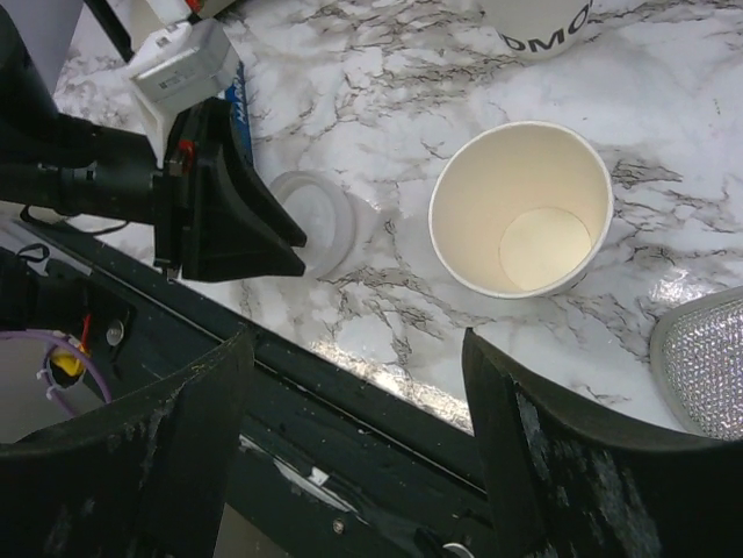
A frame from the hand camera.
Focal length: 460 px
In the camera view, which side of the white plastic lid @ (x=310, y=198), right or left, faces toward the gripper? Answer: right
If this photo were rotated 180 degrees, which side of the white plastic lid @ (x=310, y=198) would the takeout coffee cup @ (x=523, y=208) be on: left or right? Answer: left
